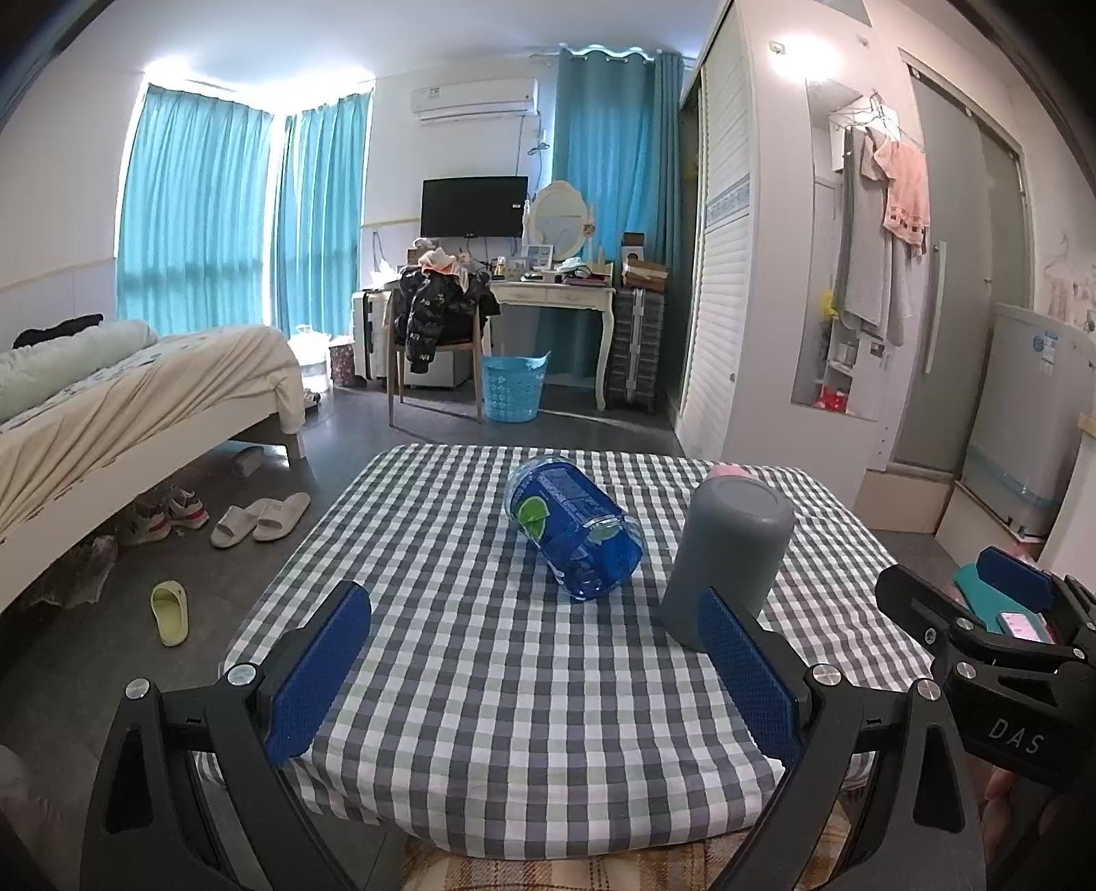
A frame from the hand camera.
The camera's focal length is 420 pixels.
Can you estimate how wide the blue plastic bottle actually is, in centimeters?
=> Approx. 6.3 centimetres
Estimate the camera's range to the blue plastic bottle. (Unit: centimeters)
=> Approx. 27.2 centimetres
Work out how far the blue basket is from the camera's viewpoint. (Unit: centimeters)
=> Approx. 211.8 centimetres
